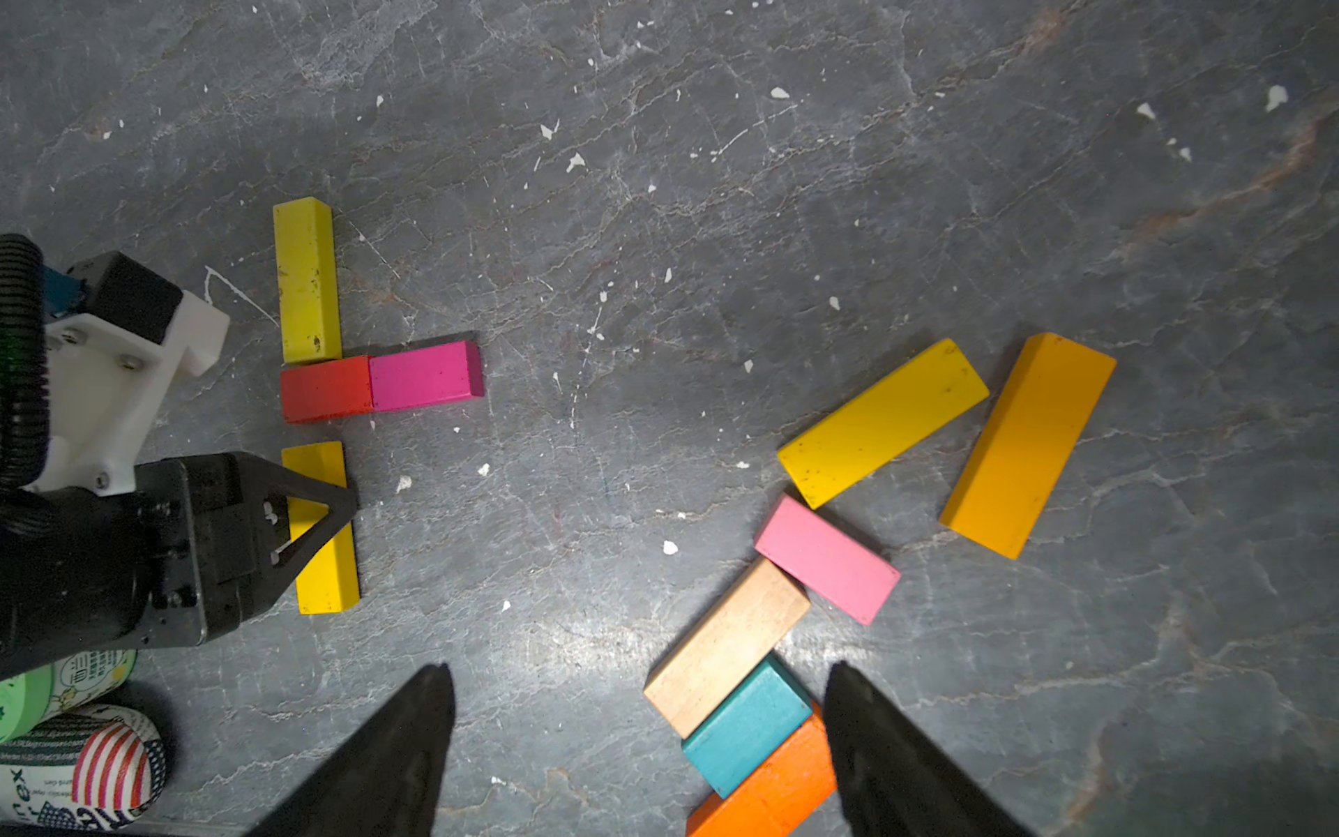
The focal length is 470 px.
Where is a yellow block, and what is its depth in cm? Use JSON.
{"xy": [1057, 379], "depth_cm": 20.5}
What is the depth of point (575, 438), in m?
0.257
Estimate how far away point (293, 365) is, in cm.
29.0
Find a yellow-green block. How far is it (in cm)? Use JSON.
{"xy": [304, 228], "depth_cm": 27.4}
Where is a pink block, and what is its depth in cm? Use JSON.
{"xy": [802, 542], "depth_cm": 22.3}
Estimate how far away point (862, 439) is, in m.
0.219
